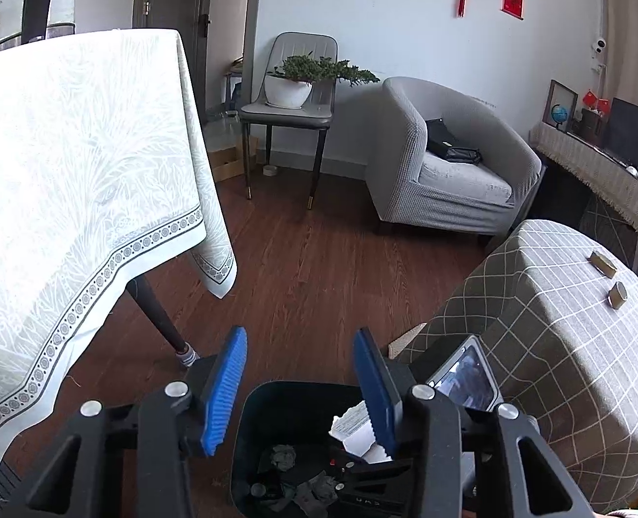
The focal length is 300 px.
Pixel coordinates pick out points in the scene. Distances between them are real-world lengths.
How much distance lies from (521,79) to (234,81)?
2.819m

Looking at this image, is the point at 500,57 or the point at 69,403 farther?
the point at 500,57

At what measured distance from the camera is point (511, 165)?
109.7cm

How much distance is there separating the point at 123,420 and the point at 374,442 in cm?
24.9

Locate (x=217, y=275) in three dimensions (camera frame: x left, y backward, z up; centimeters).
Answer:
(17.0, -48.4, -2.8)

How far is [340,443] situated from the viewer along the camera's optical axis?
242mm

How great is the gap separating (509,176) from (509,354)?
1164 mm

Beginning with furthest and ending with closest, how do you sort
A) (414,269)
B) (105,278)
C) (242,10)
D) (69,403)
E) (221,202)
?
(242,10), (221,202), (414,269), (69,403), (105,278)

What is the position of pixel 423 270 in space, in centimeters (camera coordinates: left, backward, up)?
(-41.4, -113.5, -4.4)

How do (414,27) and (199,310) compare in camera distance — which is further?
(414,27)

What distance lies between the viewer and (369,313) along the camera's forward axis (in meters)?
0.926

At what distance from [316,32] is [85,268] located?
1.608m

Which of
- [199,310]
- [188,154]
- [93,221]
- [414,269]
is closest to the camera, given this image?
[93,221]

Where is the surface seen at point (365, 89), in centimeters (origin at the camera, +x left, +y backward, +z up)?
(-26.1, -140.0, 89.5)

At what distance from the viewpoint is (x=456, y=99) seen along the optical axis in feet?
4.300

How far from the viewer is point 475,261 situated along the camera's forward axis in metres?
1.234

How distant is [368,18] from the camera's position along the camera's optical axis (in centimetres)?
118.3

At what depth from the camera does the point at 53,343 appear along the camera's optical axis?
17.9 centimetres

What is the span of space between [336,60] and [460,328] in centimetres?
146.2

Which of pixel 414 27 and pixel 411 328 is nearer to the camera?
pixel 411 328

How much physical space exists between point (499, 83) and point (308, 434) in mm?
1870

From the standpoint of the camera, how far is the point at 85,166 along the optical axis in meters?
0.199

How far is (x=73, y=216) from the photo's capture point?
0.197 m
